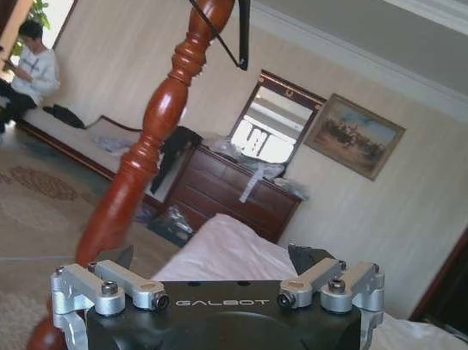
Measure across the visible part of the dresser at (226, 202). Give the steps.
Real span ≈ 110.3 cm
Edges: (180, 178), (281, 232)
Apparent span = √((281 − 180)² + (232 − 178)²) = 115 px
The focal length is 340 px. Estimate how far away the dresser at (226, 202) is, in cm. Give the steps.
Distance from the camera = focal length × real span / apparent span = 340 × 110.3 / 115 = 326.1 cm
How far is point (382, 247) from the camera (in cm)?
348.5
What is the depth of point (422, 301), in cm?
336.9
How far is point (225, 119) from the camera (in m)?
3.75
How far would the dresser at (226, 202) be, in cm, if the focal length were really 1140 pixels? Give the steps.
Distance from the camera = focal length × real span / apparent span = 1140 × 110.3 / 115 = 1093.4 cm
